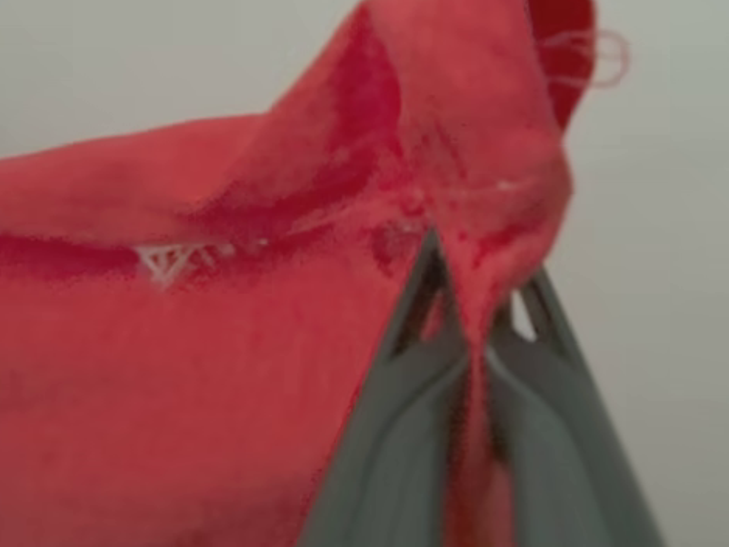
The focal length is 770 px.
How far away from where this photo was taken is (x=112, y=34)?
0.311 meters

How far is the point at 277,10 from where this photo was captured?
28.3 cm

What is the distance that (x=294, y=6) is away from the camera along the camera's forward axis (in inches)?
11.03

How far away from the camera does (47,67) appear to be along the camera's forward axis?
32.9 centimetres

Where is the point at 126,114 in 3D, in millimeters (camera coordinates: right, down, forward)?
(-98, -67, 326)

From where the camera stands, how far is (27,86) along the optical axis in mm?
337

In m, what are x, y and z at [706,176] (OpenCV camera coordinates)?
(0.121, -0.034, 0.255)

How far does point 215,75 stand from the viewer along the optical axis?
30.3cm

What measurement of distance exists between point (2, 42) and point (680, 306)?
0.298 m

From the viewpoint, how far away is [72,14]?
0.314 m

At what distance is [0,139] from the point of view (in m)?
0.356

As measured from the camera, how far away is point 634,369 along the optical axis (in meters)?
0.297

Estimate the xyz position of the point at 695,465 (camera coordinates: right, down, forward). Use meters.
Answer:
(0.136, 0.080, 0.307)
